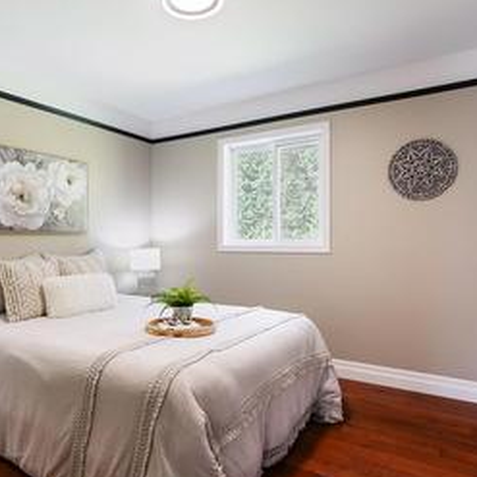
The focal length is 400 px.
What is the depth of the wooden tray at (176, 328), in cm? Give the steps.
Edges: (145, 327), (214, 327)
Physical size ≈ 37.3 cm
Size in the image = 214 − 145 = 69 px
Depth = focal length × physical size / size in the image = 400 × 37.3 / 69 = 216.2 cm
